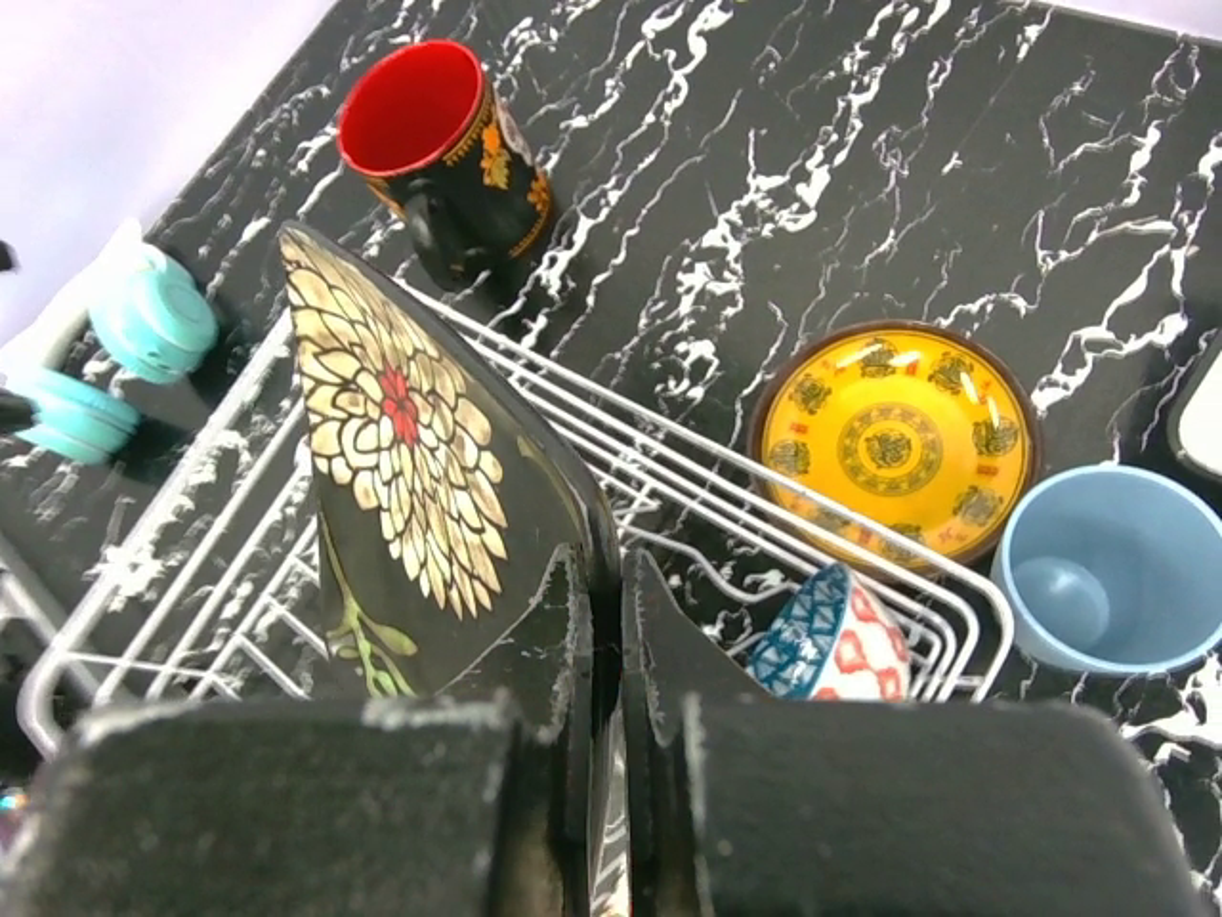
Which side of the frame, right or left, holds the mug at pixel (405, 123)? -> left
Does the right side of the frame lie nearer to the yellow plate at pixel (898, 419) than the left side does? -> yes
